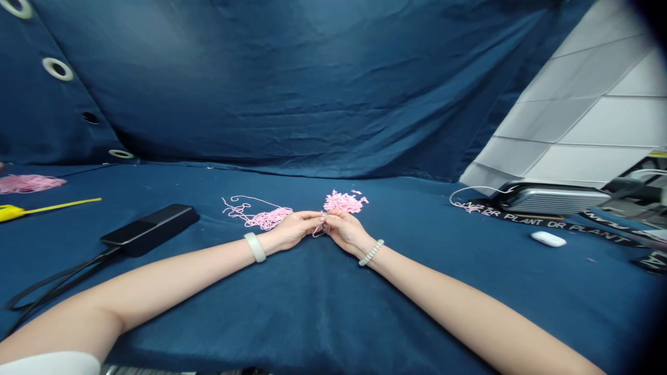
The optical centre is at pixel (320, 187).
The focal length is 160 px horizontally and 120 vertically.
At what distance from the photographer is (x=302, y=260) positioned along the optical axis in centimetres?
29.4

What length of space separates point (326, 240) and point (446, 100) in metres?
0.661

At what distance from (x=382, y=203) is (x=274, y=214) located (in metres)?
0.325

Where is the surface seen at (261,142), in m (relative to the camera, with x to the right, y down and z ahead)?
(-0.229, -0.234, 0.641)

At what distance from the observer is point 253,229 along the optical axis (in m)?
0.369

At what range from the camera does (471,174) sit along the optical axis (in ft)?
2.175

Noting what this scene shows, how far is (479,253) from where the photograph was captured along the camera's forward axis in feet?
1.066

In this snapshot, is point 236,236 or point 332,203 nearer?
point 236,236

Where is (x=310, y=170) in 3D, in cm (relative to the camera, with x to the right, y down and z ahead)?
(-4.3, -9.1, 69.5)

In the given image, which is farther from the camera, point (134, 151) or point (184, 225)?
point (134, 151)

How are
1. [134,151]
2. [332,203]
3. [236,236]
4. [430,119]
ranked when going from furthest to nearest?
1. [134,151]
2. [430,119]
3. [332,203]
4. [236,236]

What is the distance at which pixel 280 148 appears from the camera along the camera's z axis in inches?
26.25

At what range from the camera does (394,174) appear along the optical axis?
71.8cm

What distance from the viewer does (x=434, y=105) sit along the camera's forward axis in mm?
524

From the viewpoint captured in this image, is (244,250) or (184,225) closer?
(244,250)

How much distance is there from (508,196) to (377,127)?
18.56 inches

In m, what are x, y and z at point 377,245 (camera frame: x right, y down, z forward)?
(0.094, 0.129, 0.271)

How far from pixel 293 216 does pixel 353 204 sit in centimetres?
19.8

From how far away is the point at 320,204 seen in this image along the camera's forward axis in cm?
47.7

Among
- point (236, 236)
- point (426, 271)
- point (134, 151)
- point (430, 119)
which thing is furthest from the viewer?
point (134, 151)

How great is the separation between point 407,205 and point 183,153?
91.1 cm

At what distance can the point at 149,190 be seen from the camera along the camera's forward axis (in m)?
0.515

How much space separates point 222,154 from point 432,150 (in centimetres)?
85.0
